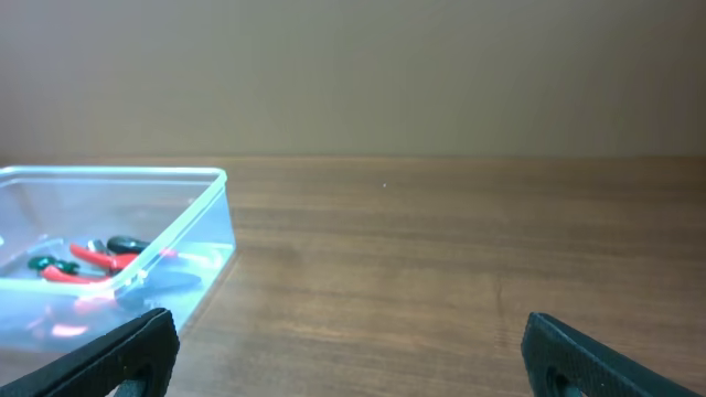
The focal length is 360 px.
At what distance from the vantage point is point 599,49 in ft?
1.64

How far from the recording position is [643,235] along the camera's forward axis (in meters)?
0.39

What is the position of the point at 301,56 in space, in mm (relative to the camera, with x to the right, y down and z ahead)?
(-77, -226, 573)

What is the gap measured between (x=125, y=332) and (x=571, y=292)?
36.6 centimetres

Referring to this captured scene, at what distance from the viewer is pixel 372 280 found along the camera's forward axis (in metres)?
0.37

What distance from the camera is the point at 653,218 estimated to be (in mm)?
419

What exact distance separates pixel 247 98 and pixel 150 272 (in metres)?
0.42

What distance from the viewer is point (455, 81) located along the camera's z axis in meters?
0.55

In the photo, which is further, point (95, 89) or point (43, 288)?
point (95, 89)

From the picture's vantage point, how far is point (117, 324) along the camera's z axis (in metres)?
0.27

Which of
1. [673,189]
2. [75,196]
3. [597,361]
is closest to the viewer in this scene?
[597,361]

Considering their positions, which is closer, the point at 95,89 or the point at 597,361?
the point at 597,361

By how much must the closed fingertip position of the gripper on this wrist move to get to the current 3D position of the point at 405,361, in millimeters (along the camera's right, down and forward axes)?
(45, 96, 189)

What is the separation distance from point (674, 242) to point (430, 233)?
0.843ft

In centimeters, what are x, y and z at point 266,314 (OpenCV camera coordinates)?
(-7.9, 11.1, 33.7)

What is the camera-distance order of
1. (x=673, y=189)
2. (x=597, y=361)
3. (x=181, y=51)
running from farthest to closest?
(x=181, y=51), (x=673, y=189), (x=597, y=361)

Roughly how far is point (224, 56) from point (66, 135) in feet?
1.35

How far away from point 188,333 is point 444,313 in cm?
23.3

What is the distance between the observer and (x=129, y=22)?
59.1 centimetres

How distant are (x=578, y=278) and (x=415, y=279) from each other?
0.16 metres

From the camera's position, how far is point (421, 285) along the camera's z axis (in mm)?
356

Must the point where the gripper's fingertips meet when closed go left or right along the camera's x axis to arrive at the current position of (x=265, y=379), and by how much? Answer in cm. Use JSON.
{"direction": "left", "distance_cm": 6.6}

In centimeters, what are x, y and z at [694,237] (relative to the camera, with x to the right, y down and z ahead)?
(37.5, 4.4, 38.6)

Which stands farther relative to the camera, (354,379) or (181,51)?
(181,51)

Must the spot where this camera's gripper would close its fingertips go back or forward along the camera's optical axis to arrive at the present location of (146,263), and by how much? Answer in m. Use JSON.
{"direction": "forward", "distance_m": 0.169}

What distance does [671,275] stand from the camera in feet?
1.12

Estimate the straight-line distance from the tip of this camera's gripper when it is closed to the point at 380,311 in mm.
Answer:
248
